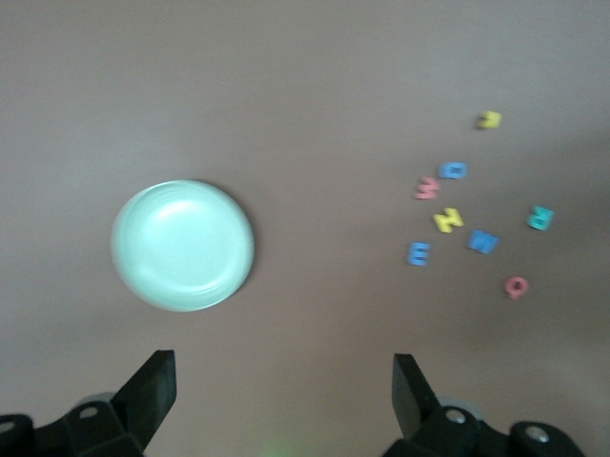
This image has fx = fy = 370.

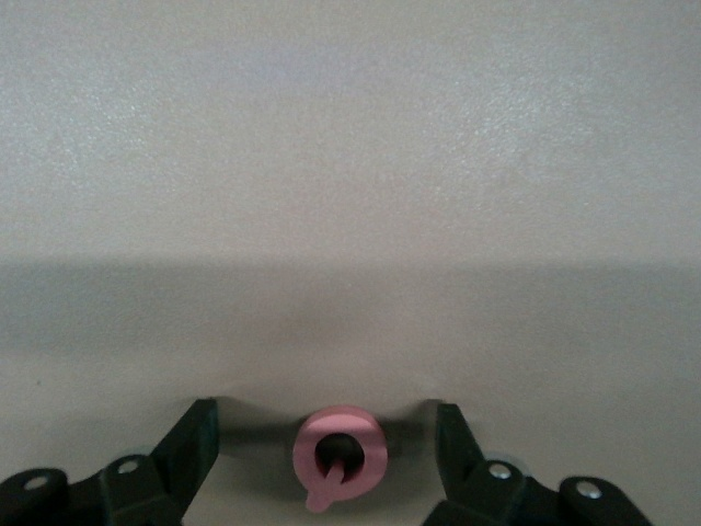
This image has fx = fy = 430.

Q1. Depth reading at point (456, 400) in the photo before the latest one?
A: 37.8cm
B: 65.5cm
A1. B

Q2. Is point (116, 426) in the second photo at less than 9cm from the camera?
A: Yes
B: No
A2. B

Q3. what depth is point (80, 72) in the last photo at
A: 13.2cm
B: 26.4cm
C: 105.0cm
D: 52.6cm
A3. A

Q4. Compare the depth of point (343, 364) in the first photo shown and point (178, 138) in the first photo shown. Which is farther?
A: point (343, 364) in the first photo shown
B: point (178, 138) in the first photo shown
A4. A

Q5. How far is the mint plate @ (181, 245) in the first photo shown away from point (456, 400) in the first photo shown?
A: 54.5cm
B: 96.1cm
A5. A

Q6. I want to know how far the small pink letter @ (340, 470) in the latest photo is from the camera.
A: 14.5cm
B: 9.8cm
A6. A

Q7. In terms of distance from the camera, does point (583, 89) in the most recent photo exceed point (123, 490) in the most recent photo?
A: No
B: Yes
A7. B

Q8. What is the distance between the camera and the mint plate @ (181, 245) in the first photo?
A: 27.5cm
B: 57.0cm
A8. B

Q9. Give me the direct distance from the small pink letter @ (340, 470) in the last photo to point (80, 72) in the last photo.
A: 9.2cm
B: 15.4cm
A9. B

